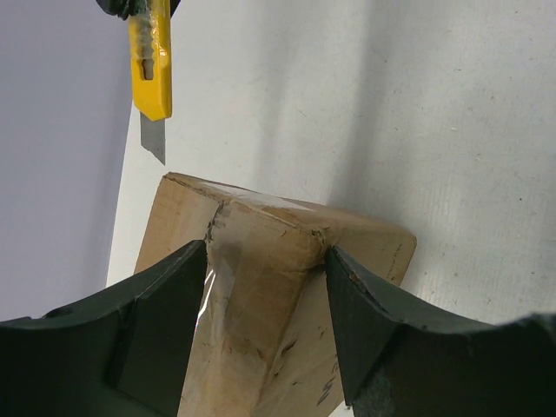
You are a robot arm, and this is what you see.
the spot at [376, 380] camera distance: 74 mm
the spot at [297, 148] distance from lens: 389 mm
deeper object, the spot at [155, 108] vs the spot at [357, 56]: The spot at [357, 56]
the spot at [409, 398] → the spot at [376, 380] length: 13 mm
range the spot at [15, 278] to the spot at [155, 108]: 485 mm
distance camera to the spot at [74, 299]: 573 mm
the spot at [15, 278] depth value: 491 mm
